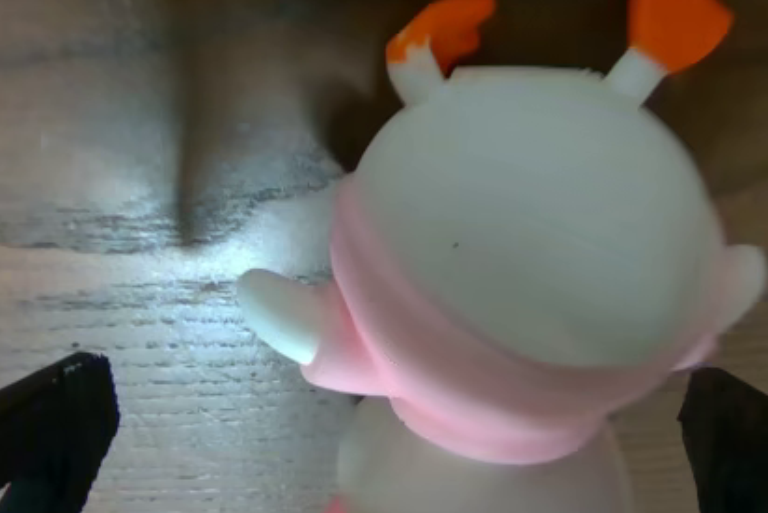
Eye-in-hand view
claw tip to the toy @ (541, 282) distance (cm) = 3.4
